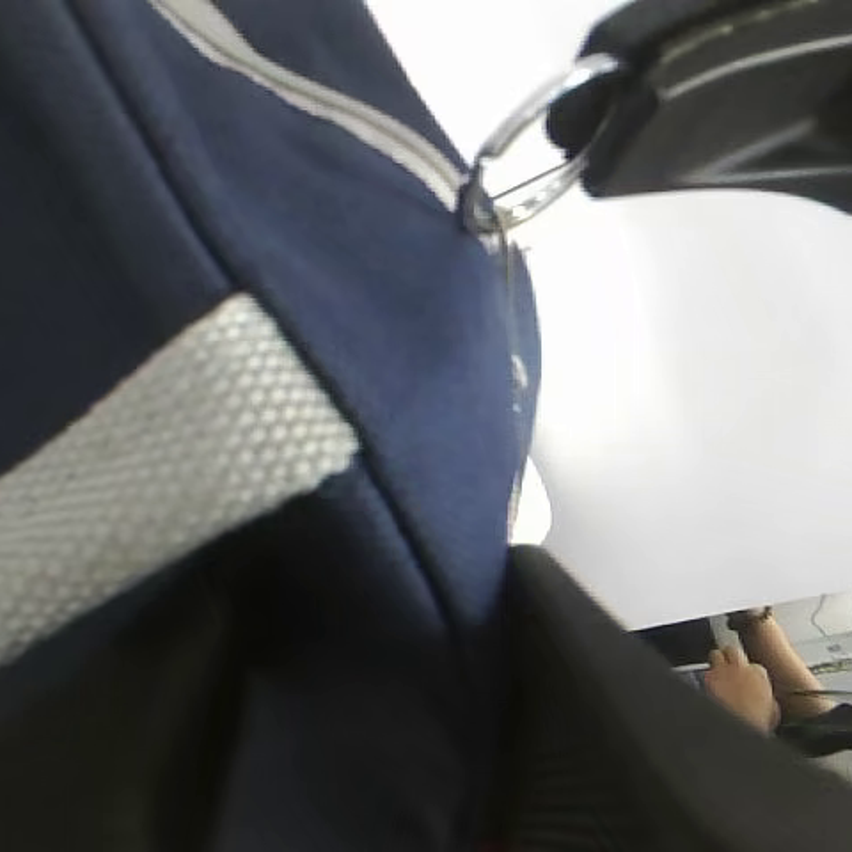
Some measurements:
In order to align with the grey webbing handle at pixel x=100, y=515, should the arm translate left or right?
left
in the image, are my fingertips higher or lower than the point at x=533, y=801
higher
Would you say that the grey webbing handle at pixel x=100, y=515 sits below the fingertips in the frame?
no
